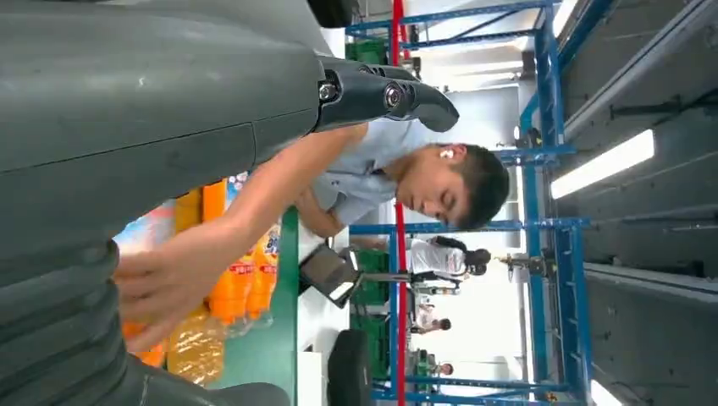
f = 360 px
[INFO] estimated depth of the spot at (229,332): 54 centimetres
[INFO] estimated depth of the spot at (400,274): 197 centimetres
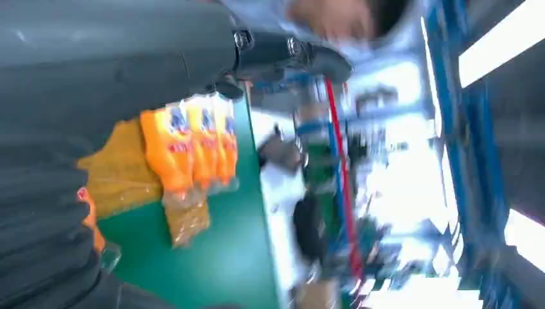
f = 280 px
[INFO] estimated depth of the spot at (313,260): 109 centimetres
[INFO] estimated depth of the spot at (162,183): 48 centimetres
